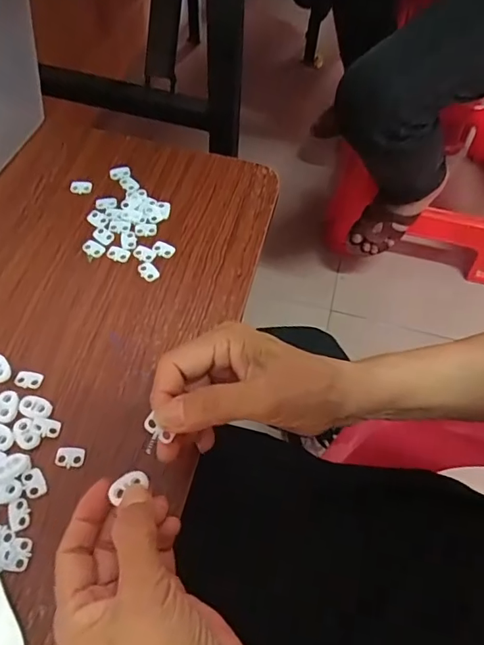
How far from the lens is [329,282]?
1058mm

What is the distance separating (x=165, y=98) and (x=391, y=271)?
701 mm

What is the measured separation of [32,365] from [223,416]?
0.174m

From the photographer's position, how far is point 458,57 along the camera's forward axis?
605 millimetres

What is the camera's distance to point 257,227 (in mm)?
450

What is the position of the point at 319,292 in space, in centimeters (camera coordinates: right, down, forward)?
(16.1, -6.2, 104.1)

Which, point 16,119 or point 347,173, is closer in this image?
point 16,119

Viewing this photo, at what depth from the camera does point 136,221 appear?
439 mm

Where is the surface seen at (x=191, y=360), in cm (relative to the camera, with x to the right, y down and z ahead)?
(-3.0, 2.2, 29.7)

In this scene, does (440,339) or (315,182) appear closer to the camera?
(440,339)

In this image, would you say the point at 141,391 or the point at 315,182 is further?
the point at 315,182

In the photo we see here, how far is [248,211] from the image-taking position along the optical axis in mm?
457

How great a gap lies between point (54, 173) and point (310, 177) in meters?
0.880

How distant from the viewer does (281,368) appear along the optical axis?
0.944 ft

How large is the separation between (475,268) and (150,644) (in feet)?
3.382

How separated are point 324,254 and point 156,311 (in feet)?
2.484

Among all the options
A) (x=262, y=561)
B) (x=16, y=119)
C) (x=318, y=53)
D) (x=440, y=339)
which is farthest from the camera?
(x=318, y=53)

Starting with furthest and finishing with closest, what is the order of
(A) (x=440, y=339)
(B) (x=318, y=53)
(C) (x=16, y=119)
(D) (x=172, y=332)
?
1. (B) (x=318, y=53)
2. (A) (x=440, y=339)
3. (C) (x=16, y=119)
4. (D) (x=172, y=332)

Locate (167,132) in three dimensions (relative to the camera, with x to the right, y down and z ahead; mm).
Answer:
(-88, -224, 590)

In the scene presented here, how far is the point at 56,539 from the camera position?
12.39 inches

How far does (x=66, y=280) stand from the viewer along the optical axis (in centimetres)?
40.8

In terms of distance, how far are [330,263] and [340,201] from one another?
256mm

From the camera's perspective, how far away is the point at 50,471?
0.331 m
